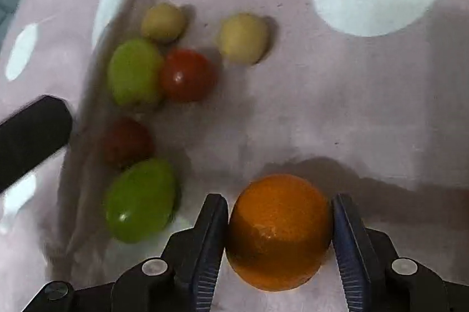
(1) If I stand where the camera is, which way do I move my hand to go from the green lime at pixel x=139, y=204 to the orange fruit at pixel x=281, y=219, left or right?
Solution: Right.
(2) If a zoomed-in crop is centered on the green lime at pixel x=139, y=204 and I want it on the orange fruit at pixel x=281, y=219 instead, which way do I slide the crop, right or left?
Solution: Right.
